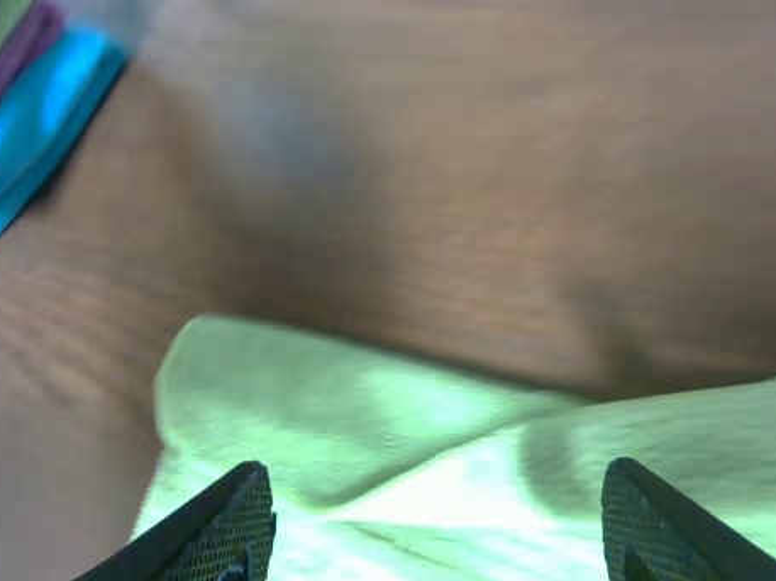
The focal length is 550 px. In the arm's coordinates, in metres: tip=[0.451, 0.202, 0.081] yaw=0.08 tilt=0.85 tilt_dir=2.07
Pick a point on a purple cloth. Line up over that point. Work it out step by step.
Purple cloth: at (38, 31)
Going straight down, the gripper lands at: (540, 499)
Offset right in the image ≈ -0.265 m
Offset up in the image ≈ 0.248 m
Image right, in the arm's axes = (cos(yaw), sin(yaw)) = (cos(0.08), sin(0.08)) = (0.997, 0.080)
Image up, in the arm's axes = (-sin(yaw), cos(yaw)) = (-0.080, 0.997)
Move = offset right × image right + offset up × image up = -0.265 × (0.997, 0.080) + 0.248 × (-0.080, 0.997) = (-0.284, 0.226) m
Target = tip + move = (0.451, 0.202) + (-0.284, 0.226) = (0.167, 0.428) m
Distance to move = √((-0.284)² + 0.226²) = 0.363 m
Lined up before the move (within 0.02 m)? 0.363 ≥ 0.02, so no
